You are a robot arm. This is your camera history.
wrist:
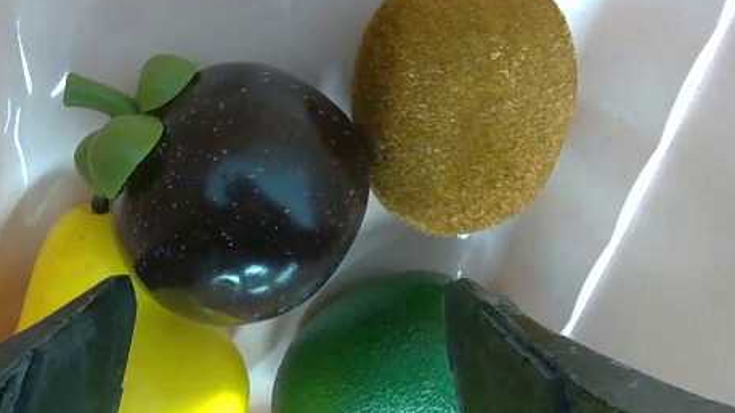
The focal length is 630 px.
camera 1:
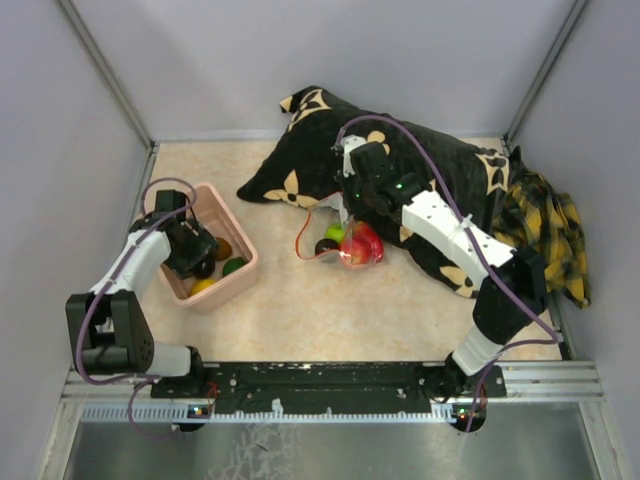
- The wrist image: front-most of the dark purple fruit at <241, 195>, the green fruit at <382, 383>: dark purple fruit
